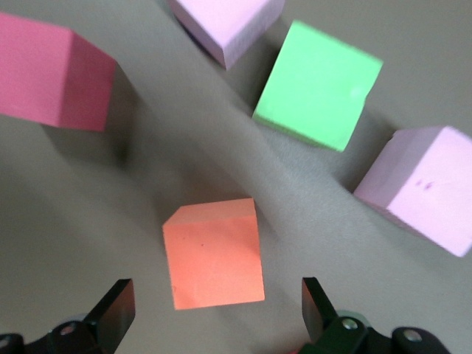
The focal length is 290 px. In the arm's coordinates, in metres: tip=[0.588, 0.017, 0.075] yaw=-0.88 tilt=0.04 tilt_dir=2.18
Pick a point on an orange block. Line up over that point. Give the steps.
Orange block: at (210, 237)
Spot straight below the gripper: (221, 269)
Error right in the image ≈ -0.006 m
Error up in the image ≈ 0.021 m
Image right, in the arm's axes = (cos(yaw), sin(yaw)) = (cos(-0.88), sin(-0.88)) = (0.637, -0.771)
Image up, in the arm's axes = (-sin(yaw), cos(yaw)) = (0.771, 0.637)
Move = error right × image right + error up × image up = -0.006 × (0.637, -0.771) + 0.021 × (0.771, 0.637) = (0.012, 0.018) m
New position = tip + move = (0.588, 0.017) + (0.012, 0.018) = (0.600, 0.035) m
Length of the move = √(0.012² + 0.018²) = 0.022 m
Lined up before the move (within 0.02 m)? 0.022 ≥ 0.02, so no
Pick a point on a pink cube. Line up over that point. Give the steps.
Pink cube: at (225, 26)
Spot straight below the gripper: (221, 269)
Error right in the image ≈ 0.005 m
Error up in the image ≈ 0.148 m
Image right, in the arm's axes = (cos(yaw), sin(yaw)) = (cos(-0.88), sin(-0.88)) = (0.637, -0.771)
Image up, in the arm's axes = (-sin(yaw), cos(yaw)) = (0.771, 0.637)
Move = error right × image right + error up × image up = 0.005 × (0.637, -0.771) + 0.148 × (0.771, 0.637) = (0.117, 0.090) m
New position = tip + move = (0.588, 0.017) + (0.117, 0.090) = (0.705, 0.107) m
Length of the move = √(0.117² + 0.090²) = 0.148 m
Lined up before the move (within 0.02 m)? 0.148 ≥ 0.02, so no
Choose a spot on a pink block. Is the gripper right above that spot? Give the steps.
Pink block: at (56, 77)
Spot straight below the gripper: (221, 269)
Error right in the image ≈ -0.099 m
Error up in the image ≈ 0.121 m
Image right, in the arm's axes = (cos(yaw), sin(yaw)) = (cos(-0.88), sin(-0.88)) = (0.637, -0.771)
Image up, in the arm's axes = (-sin(yaw), cos(yaw)) = (0.771, 0.637)
Move = error right × image right + error up × image up = -0.099 × (0.637, -0.771) + 0.121 × (0.771, 0.637) = (0.030, 0.153) m
New position = tip + move = (0.588, 0.017) + (0.030, 0.153) = (0.618, 0.170) m
Length of the move = √(0.030² + 0.153²) = 0.156 m
Lined up (within 0.02 m)? 0.156 ≥ 0.02, so no
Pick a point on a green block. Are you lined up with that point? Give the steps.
Green block: at (321, 79)
Spot straight below the gripper: (221, 269)
Error right in the image ≈ 0.062 m
Error up in the image ≈ 0.116 m
Image right, in the arm's axes = (cos(yaw), sin(yaw)) = (cos(-0.88), sin(-0.88)) = (0.637, -0.771)
Image up, in the arm's axes = (-sin(yaw), cos(yaw)) = (0.771, 0.637)
Move = error right × image right + error up × image up = 0.062 × (0.637, -0.771) + 0.116 × (0.771, 0.637) = (0.129, 0.026) m
New position = tip + move = (0.588, 0.017) + (0.129, 0.026) = (0.717, 0.043) m
Length of the move = √(0.129² + 0.026²) = 0.132 m
Lined up (within 0.02 m)? 0.132 ≥ 0.02, so no
